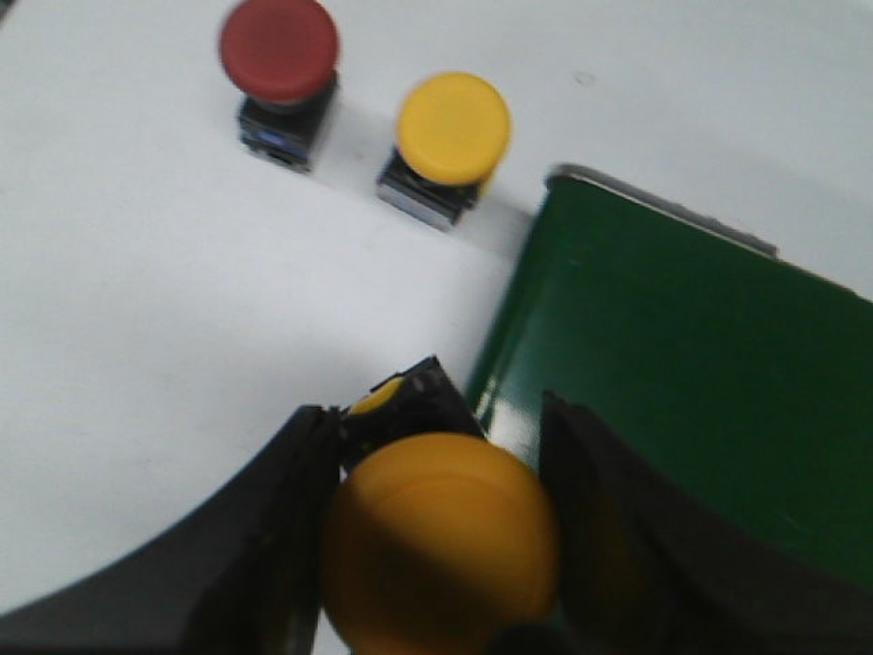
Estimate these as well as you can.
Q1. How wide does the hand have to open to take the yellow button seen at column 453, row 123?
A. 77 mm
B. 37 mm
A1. B. 37 mm

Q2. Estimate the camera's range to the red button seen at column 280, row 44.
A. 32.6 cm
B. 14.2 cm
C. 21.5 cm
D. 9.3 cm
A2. C. 21.5 cm

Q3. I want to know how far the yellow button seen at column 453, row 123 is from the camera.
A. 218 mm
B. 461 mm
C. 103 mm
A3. A. 218 mm

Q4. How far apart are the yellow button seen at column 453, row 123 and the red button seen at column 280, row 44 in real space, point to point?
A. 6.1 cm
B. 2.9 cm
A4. A. 6.1 cm

